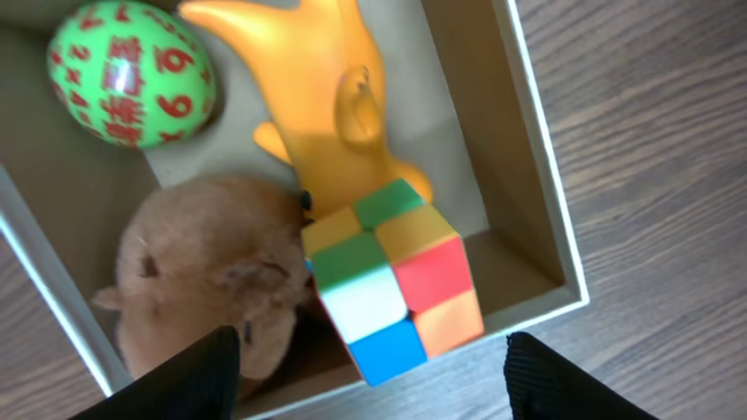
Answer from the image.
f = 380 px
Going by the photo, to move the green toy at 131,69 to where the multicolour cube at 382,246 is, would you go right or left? right
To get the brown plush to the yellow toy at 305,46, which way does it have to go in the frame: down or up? up
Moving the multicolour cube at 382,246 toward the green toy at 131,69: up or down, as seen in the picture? up
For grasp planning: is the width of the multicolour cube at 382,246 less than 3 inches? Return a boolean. true
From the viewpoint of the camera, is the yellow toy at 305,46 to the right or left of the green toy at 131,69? right
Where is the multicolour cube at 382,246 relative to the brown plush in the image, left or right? right
